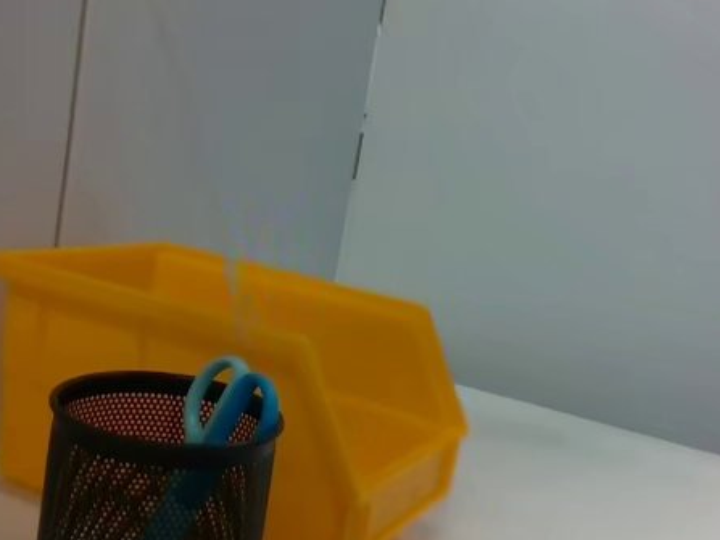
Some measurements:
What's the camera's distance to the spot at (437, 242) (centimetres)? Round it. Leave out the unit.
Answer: 92
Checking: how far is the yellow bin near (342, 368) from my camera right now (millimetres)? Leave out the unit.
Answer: 548
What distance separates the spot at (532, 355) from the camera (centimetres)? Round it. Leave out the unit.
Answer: 92
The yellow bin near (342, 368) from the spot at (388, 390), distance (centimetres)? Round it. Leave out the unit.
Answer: 3
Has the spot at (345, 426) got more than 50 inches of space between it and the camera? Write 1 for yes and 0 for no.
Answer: 0
